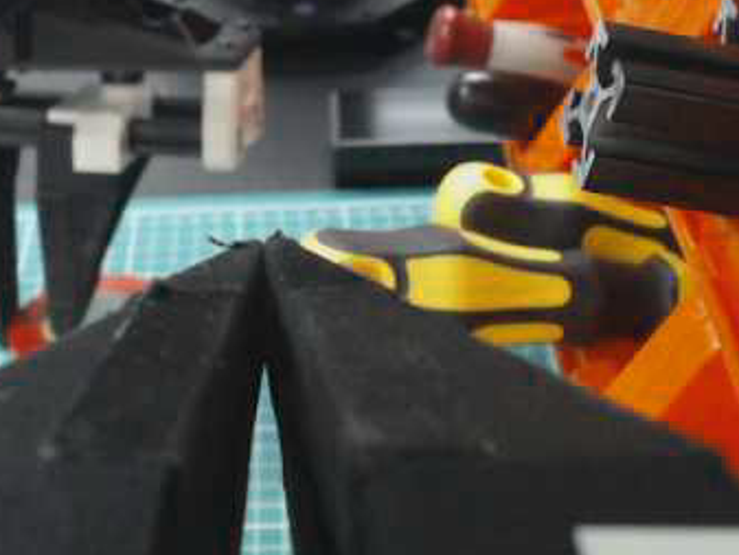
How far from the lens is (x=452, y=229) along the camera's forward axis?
354 millimetres

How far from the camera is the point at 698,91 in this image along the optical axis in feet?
0.728

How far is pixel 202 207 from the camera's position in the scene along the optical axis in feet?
1.890

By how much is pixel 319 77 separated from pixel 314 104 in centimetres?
2.1

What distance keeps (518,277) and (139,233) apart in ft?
0.800

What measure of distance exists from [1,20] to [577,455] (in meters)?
0.294

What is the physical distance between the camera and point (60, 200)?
0.375 meters

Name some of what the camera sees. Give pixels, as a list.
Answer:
- red tape (112,286)

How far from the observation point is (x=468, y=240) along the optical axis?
1.153 ft

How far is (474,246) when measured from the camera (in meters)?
0.350

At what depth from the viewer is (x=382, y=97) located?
0.628 m

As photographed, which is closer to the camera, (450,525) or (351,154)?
(450,525)

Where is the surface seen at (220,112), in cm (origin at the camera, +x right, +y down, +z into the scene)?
(-3.8, -4.2, 36.2)

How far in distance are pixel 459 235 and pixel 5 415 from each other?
11.32 inches

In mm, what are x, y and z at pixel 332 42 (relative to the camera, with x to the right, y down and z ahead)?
(-18, -112, 680)

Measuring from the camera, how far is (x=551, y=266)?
358 millimetres

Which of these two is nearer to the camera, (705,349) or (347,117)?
(705,349)
